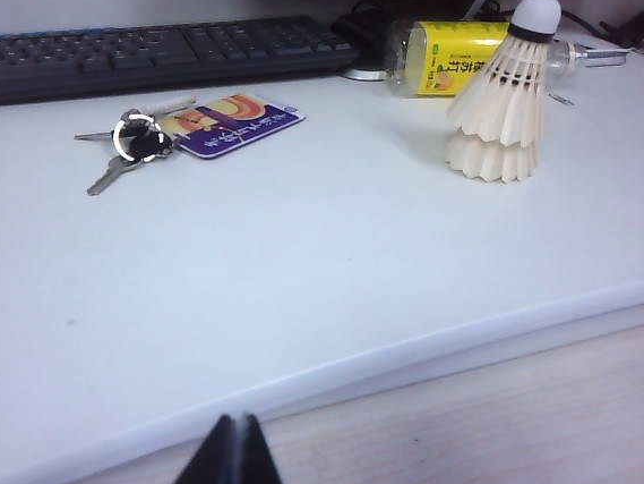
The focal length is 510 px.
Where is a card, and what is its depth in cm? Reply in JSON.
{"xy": [225, 125], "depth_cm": 39.4}
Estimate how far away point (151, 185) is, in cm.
32.9
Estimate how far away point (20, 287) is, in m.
0.250
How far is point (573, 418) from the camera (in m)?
0.269
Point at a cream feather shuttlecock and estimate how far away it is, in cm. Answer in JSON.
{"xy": [494, 113], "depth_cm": 32.9}
